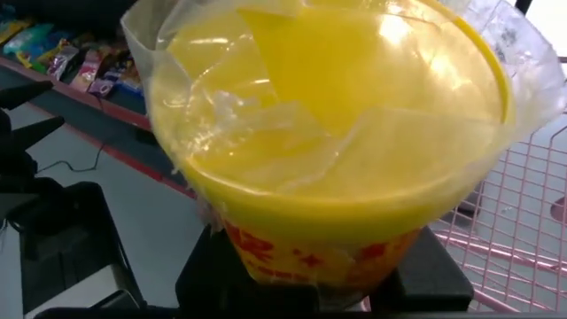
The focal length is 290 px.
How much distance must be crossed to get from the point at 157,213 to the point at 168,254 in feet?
0.655

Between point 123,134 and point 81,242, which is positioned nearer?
point 81,242

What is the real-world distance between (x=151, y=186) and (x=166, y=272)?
15.43 inches

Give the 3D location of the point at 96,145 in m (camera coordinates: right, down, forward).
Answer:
(-0.930, -0.072, 1.459)

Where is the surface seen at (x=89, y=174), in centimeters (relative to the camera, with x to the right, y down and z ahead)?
(-93.9, 6.7, 141.9)

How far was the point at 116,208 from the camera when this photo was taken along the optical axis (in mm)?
1284

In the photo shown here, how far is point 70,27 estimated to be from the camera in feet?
4.034

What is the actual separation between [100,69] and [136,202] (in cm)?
56.9

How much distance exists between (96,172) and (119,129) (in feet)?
0.764

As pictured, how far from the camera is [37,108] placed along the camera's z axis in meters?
1.706

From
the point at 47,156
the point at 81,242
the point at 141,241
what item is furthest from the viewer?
the point at 47,156

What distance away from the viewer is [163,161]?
1241 mm

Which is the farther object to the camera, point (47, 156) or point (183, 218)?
point (47, 156)

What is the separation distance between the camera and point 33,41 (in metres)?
1.208

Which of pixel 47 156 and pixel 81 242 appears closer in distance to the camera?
pixel 81 242

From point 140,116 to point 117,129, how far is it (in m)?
0.713

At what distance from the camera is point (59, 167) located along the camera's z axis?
1.474 metres

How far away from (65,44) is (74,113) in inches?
23.50

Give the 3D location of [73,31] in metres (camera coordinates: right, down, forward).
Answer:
(-0.856, -0.528, 1.199)

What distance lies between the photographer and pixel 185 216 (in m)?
1.165

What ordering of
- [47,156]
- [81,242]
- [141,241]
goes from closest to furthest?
[81,242], [141,241], [47,156]

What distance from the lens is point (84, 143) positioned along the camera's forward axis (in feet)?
4.958

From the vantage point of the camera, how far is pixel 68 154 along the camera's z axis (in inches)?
59.23
